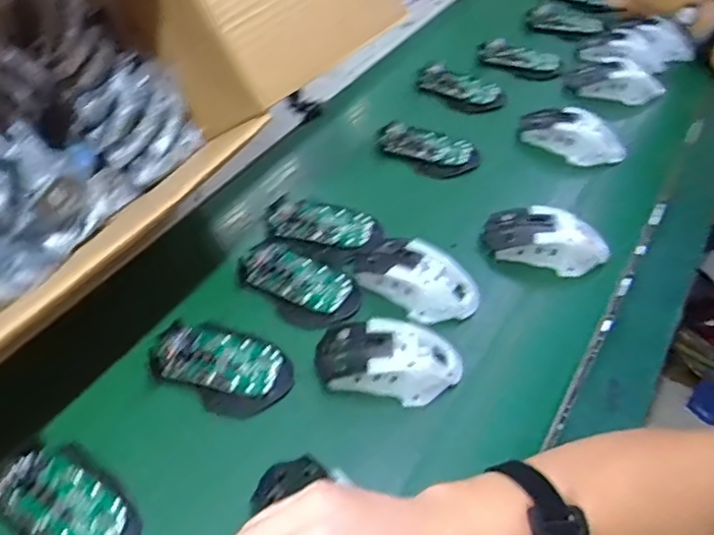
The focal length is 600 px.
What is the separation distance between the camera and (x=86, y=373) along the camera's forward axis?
740mm

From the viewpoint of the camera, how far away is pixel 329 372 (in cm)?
48.6

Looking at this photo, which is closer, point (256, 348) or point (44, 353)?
point (256, 348)

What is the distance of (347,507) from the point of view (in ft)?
1.063

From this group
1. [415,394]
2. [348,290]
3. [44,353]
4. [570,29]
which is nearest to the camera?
[415,394]

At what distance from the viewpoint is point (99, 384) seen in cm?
53.4

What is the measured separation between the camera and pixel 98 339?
75.2 cm

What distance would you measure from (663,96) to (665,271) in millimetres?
326

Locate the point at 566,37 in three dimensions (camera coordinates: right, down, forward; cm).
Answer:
(29.9, -33.0, 89.0)

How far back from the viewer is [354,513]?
0.322m

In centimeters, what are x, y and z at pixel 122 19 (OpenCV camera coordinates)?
(-22.2, -23.6, 55.5)

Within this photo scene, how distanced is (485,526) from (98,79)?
44.8 centimetres

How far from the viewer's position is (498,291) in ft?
1.987

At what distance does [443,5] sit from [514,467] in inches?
31.80

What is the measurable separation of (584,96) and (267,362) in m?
0.563

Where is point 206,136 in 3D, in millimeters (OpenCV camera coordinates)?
(-142, -124, 557)

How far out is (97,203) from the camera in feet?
1.605

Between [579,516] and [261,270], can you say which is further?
[261,270]

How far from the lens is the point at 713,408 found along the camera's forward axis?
1297 millimetres

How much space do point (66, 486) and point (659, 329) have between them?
0.492 meters

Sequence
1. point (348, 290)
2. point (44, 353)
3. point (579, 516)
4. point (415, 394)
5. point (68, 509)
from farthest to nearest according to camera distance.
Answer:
point (44, 353) → point (348, 290) → point (415, 394) → point (68, 509) → point (579, 516)

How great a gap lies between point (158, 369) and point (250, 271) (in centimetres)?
12.3

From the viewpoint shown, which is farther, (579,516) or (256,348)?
(256,348)
